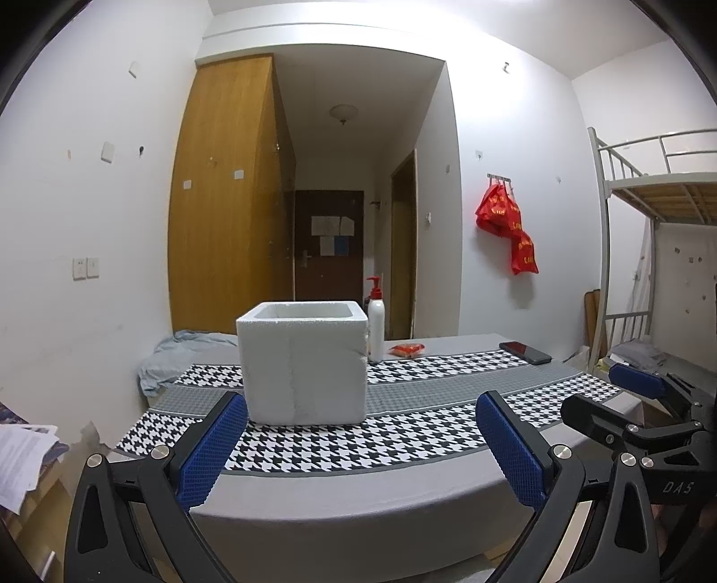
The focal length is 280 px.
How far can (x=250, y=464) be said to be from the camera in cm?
28.3

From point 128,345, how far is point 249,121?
4.863ft

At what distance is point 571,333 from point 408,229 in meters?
2.03

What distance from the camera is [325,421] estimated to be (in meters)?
0.38

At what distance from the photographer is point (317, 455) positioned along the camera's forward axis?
0.31 metres

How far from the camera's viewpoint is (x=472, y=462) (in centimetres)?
28.7

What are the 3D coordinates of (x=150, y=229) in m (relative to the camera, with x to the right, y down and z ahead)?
(-1.197, -0.470, 1.186)

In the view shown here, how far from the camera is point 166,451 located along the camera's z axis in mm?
64

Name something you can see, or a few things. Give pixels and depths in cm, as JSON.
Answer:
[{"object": "small red packet", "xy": [405, 349], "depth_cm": 68.0}, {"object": "houndstooth runner", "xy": [403, 441], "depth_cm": 34.5}, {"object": "crumpled pale blue cloth", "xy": [179, 354], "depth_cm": 125.0}, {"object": "white pump bottle", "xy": [375, 327], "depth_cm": 63.2}, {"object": "white foam box", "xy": [304, 363], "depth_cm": 35.9}, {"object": "dark phone", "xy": [524, 352], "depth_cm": 64.3}]

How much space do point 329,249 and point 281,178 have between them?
162.6 centimetres

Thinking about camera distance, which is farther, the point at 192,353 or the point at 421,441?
the point at 192,353

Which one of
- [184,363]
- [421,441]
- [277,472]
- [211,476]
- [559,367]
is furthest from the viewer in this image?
[184,363]

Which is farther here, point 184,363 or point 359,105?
point 359,105

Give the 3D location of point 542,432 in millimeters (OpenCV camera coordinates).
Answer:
(273, 180, 321)

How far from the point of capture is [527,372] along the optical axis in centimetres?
54.2

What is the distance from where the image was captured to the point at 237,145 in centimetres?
136.0

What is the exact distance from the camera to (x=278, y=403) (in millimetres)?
365

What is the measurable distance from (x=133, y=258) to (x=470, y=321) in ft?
6.57
